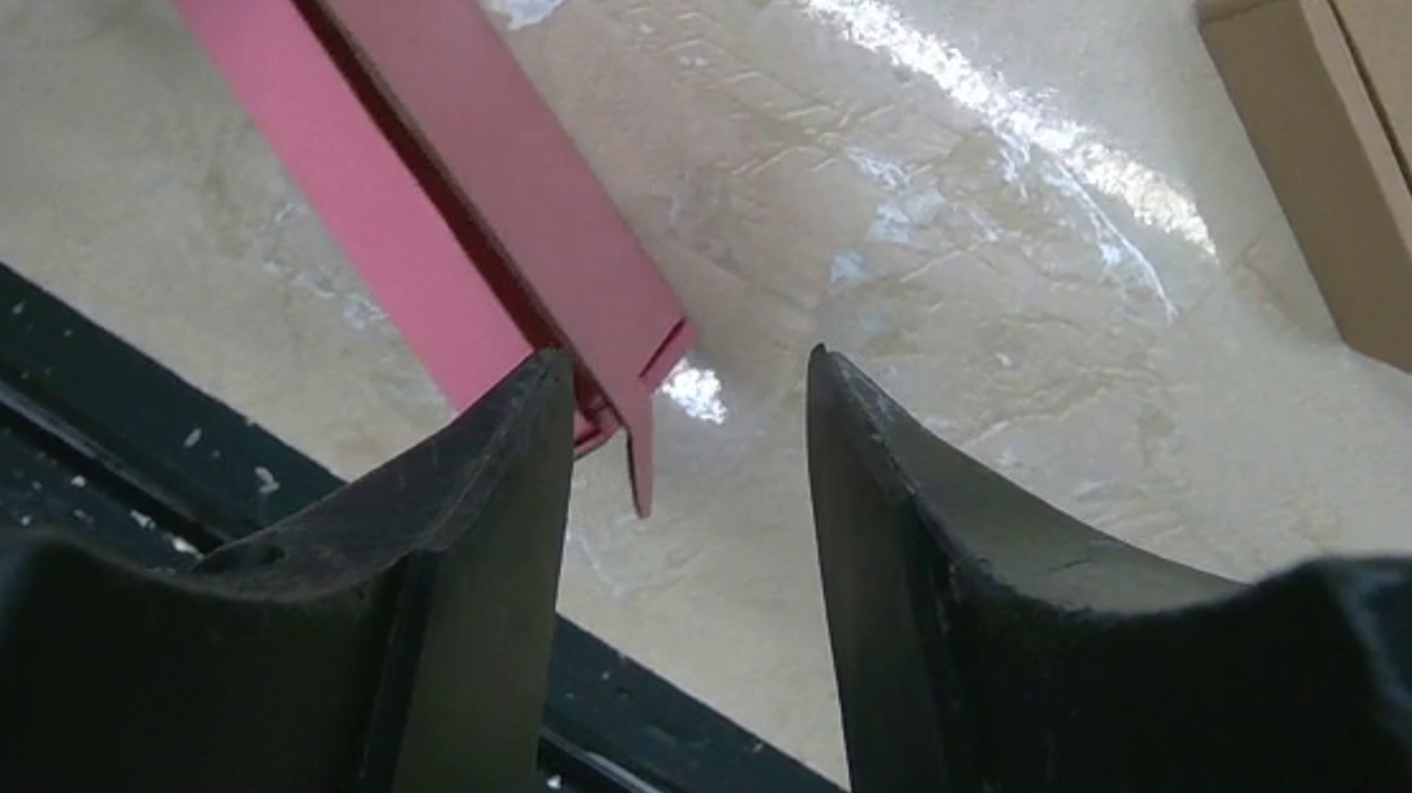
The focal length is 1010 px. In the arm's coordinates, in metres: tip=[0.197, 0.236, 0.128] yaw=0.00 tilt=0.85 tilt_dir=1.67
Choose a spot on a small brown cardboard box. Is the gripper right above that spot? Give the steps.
Small brown cardboard box: pixel (1352, 49)
Where the gripper would land: (739, 304)
Offset right in the image ~ 0.125 m
Offset up in the image ~ 0.057 m
Image right, in the arm's axes = (cos(yaw), sin(yaw)) = (cos(0.00), sin(0.00)) = (1.000, 0.000)
Image up, in the arm's axes = (-sin(yaw), cos(yaw)) = (0.000, 1.000)
Move = offset right * image right + offset up * image up = 0.125 * (1.000, 0.000) + 0.057 * (0.000, 1.000) = (0.125, 0.057) m
Goal = tip + move = (0.197, 0.236) + (0.125, 0.057) = (0.322, 0.293) m
Distance to move = sqrt(0.125**2 + 0.057**2) = 0.137 m
Lined up (within 0.02 m)? 0.137 >= 0.02, so no
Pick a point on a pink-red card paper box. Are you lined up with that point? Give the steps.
Pink-red card paper box: pixel (396, 105)
Where the gripper would land: (739, 304)
Offset right in the image ~ -0.058 m
Offset up in the image ~ 0.043 m
Image right, in the arm's axes = (cos(yaw), sin(yaw)) = (cos(0.00), sin(0.00)) = (1.000, 0.000)
Image up, in the arm's axes = (-sin(yaw), cos(yaw)) = (0.000, 1.000)
Move = offset right * image right + offset up * image up = -0.058 * (1.000, 0.000) + 0.043 * (0.000, 1.000) = (-0.058, 0.043) m
Goal = tip + move = (0.197, 0.236) + (-0.058, 0.043) = (0.139, 0.279) m
Distance to move = sqrt((-0.058)**2 + 0.043**2) = 0.072 m
Lined up (within 0.02 m)? 0.072 >= 0.02, so no
